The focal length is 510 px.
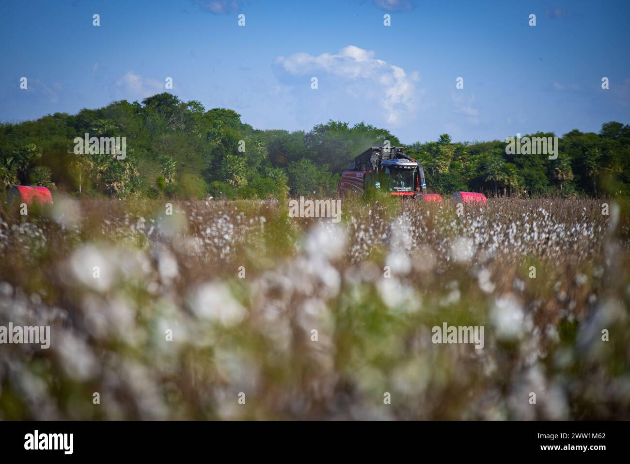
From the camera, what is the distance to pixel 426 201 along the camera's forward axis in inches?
400

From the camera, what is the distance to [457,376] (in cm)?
221

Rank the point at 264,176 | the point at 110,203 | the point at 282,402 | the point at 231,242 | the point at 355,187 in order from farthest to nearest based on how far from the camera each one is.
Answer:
the point at 264,176 > the point at 355,187 > the point at 110,203 > the point at 231,242 > the point at 282,402

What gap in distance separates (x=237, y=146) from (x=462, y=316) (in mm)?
78130

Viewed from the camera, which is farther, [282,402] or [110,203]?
[110,203]

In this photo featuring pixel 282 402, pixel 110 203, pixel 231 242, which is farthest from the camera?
pixel 110 203

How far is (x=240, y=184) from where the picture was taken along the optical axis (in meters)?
72.6

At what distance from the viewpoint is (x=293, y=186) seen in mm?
76062

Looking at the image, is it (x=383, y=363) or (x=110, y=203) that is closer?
(x=383, y=363)

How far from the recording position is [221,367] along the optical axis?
2092 mm

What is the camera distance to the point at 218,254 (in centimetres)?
380

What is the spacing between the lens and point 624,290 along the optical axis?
2611 millimetres

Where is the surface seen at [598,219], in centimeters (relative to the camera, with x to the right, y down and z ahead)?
(463, -21, 825)

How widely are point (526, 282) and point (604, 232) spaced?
16.3 feet

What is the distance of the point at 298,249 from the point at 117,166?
191 feet

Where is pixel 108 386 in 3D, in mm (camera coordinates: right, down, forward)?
(-844, 629, 2064)

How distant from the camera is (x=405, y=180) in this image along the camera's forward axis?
2473cm

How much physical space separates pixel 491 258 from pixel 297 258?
4.96 feet

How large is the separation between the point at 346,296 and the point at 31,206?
7585 millimetres

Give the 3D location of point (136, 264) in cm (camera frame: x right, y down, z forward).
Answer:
(-90, 16, 256)

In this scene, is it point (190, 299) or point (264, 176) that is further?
point (264, 176)

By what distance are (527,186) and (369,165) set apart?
42.1m

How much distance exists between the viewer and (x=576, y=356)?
7.67 ft
